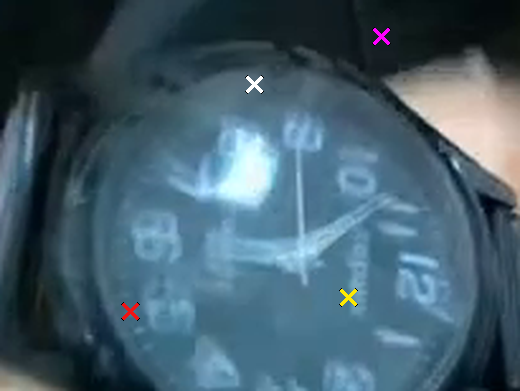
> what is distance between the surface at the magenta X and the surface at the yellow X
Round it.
About 4 centimetres apart.
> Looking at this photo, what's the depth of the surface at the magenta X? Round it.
The depth is 11 centimetres.
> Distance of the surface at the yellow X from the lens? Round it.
It's roughly 8 centimetres from the lens.
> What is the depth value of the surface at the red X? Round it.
It's 8 centimetres away.
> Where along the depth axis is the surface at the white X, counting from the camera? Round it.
The surface at the white X sits about 8 centimetres away.
